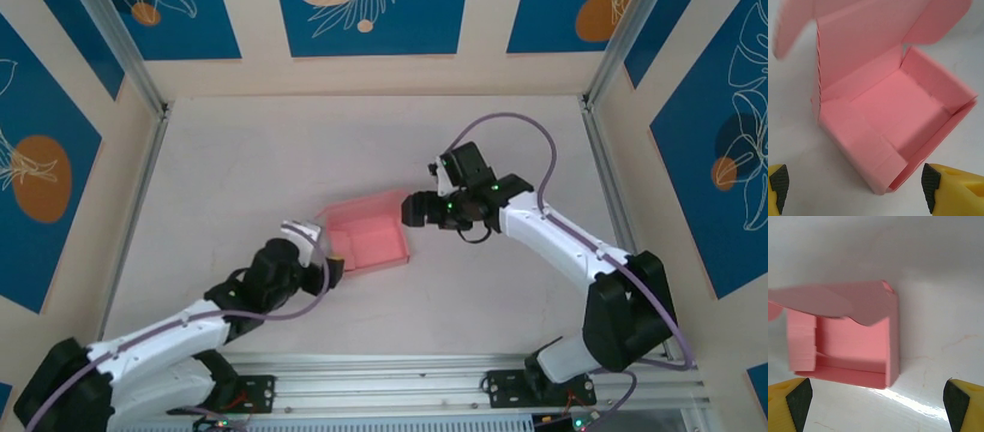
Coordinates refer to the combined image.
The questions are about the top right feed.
For the fingers to line up with the box at column 897, row 120, the hand should shift 54 millimeters right.
Projected onto the approach axis, the distance from the fingertips to the box at column 897, row 120 comes to 124 millimeters.
